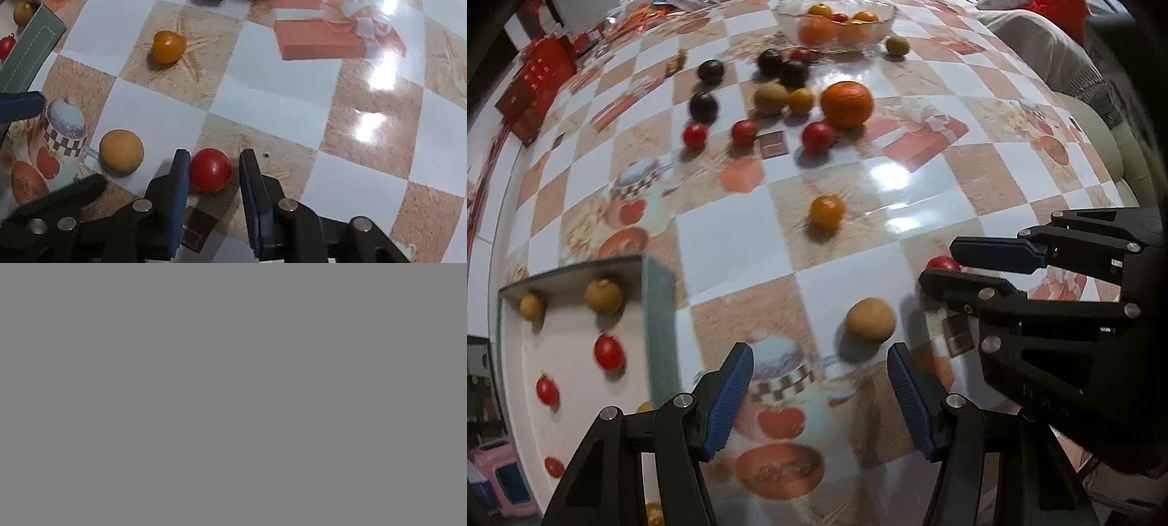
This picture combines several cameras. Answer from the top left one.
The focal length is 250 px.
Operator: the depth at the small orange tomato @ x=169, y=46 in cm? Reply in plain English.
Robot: Somewhere near 14.4 centimetres.
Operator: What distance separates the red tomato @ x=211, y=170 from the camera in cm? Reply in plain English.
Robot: 11.7 centimetres, roughly.
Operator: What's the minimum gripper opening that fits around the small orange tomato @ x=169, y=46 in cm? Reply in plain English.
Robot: 1.9 centimetres, roughly.
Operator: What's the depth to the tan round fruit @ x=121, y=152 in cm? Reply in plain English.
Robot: About 12.6 centimetres.
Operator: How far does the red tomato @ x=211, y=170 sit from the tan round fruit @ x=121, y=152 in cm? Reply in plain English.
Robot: Just about 4.9 centimetres.
